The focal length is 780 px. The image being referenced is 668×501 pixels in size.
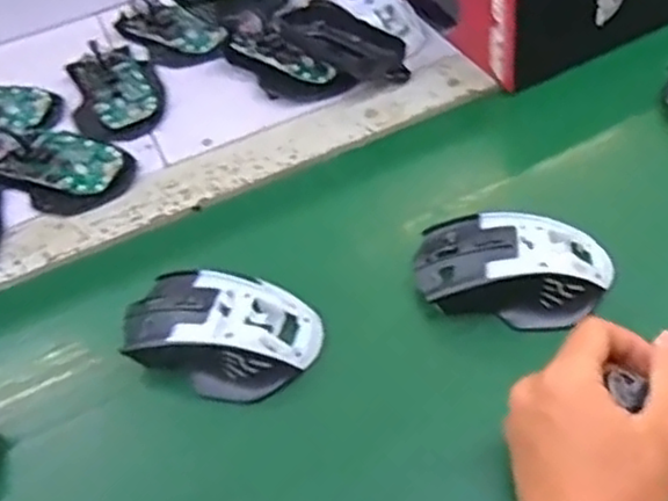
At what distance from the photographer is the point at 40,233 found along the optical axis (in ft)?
1.84

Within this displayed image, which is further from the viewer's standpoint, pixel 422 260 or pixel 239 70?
pixel 239 70

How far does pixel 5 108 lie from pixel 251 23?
0.21 meters

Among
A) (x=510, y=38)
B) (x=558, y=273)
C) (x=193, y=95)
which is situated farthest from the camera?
(x=193, y=95)

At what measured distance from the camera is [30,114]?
636 millimetres

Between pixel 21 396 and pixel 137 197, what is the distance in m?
0.16

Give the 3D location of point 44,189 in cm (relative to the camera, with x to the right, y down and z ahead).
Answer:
(-21.1, -4.5, 58.7)

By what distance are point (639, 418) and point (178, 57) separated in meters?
0.50

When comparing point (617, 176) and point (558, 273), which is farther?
point (617, 176)

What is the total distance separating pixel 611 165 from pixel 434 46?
0.575ft

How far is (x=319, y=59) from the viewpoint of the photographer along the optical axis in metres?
0.62

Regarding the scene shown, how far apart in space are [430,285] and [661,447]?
0.17 metres

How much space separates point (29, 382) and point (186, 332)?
111 mm

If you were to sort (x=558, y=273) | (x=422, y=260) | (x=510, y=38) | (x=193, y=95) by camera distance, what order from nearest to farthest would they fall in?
(x=558, y=273) → (x=422, y=260) → (x=510, y=38) → (x=193, y=95)

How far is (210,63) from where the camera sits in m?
0.65

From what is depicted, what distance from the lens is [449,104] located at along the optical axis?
1.951ft

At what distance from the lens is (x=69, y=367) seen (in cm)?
48.8

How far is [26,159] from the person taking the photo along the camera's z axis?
0.60m

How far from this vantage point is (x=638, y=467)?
0.33m

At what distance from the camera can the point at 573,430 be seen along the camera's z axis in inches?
13.24

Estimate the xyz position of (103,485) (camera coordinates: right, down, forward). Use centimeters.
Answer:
(-12.5, 12.8, 44.3)

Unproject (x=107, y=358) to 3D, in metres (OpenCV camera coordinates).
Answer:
(-0.136, 0.065, 0.487)

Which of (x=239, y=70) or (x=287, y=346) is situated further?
(x=239, y=70)
